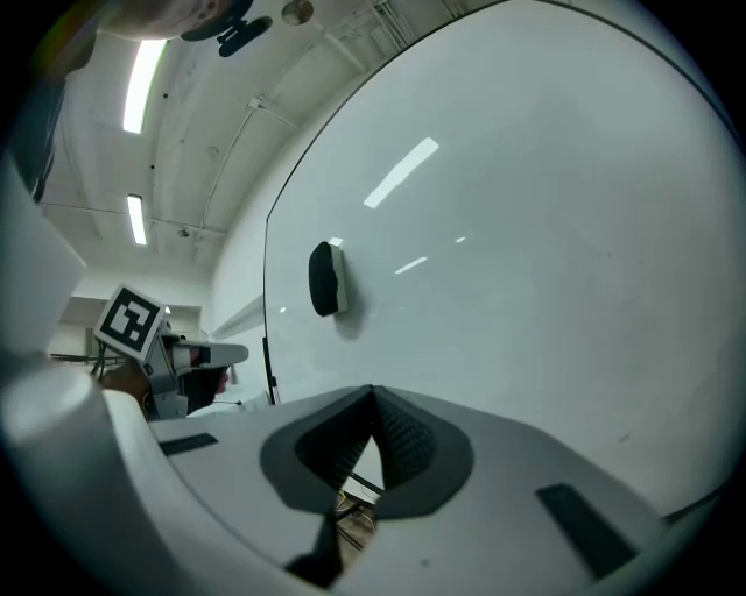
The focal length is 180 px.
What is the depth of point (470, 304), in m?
0.142
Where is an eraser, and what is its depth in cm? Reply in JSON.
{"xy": [325, 281], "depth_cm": 24.7}
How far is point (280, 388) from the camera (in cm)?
52.7
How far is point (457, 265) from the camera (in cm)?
15.1
